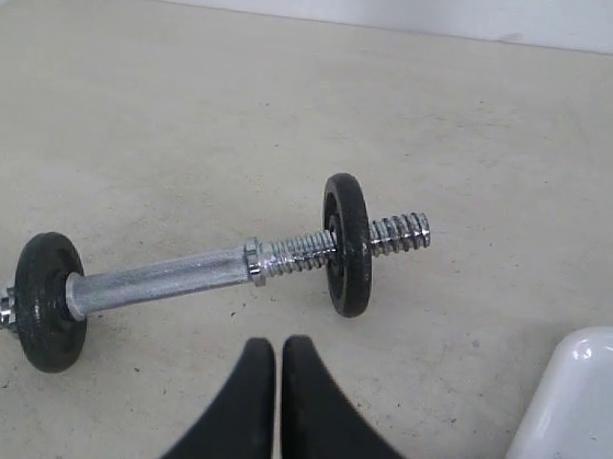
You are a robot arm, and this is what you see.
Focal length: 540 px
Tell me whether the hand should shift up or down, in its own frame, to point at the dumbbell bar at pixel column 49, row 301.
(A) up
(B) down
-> B
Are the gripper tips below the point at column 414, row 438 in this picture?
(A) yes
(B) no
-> B
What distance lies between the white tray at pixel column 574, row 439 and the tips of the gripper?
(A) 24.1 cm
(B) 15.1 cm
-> A
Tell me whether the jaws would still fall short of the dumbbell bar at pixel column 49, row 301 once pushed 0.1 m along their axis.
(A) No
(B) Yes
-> B
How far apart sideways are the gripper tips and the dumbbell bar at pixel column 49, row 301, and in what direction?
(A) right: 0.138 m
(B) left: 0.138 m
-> B
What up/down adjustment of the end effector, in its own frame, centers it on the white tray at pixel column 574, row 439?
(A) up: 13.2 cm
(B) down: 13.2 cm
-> B
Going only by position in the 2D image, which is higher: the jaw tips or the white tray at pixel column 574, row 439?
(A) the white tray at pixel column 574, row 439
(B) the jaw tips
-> B
